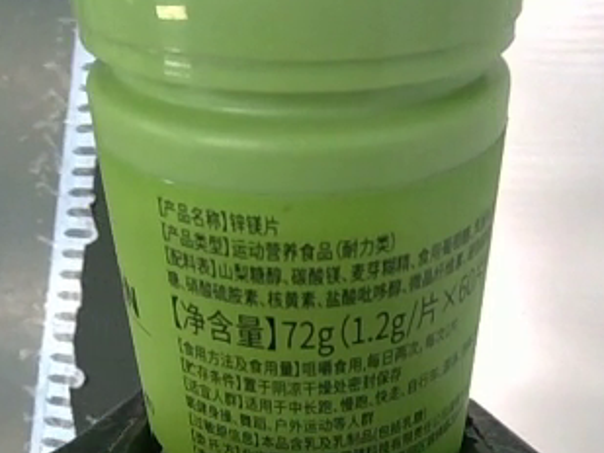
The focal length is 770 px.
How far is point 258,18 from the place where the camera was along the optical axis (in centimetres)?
6.8

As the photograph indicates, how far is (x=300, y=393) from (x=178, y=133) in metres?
0.033

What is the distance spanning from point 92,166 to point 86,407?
12.4 cm

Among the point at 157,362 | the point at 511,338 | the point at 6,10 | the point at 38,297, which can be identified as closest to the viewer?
the point at 157,362

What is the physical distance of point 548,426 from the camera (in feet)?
0.981

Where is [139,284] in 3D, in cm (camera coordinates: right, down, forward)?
(-1.9, 0.7, 9.2)

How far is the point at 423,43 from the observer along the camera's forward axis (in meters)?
0.071

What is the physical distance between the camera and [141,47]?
7.4 cm

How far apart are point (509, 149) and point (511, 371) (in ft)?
0.306

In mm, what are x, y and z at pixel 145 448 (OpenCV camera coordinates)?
(-24, 34, 116)

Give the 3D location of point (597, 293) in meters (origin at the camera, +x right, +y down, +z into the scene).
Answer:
(0.118, 0.027, 0.301)

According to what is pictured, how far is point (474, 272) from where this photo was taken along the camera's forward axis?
0.093m

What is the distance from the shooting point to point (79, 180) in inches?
16.09

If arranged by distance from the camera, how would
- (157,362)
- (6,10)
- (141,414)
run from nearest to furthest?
(157,362), (141,414), (6,10)

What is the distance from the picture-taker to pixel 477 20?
2.92 inches

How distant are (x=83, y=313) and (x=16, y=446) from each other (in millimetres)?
82

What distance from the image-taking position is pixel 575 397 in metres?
0.297

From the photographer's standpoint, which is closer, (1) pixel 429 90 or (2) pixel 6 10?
(1) pixel 429 90

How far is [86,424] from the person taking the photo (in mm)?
382

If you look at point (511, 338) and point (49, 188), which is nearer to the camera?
point (511, 338)

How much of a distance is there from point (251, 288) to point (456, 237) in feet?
0.077

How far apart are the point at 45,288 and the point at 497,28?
36.7 centimetres
